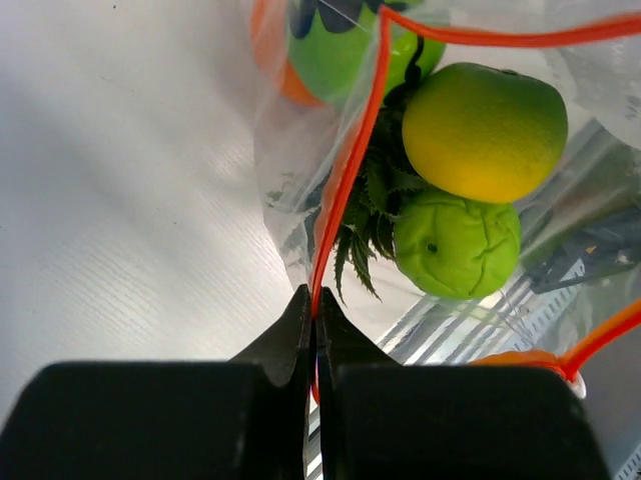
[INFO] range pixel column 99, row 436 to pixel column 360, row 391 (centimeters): 2.1
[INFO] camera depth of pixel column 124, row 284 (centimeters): 29.2
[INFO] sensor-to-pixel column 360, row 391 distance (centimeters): 3.4
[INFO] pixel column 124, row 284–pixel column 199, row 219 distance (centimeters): 7.4
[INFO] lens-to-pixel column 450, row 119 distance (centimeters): 16.8
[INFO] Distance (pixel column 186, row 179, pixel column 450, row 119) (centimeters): 20.3
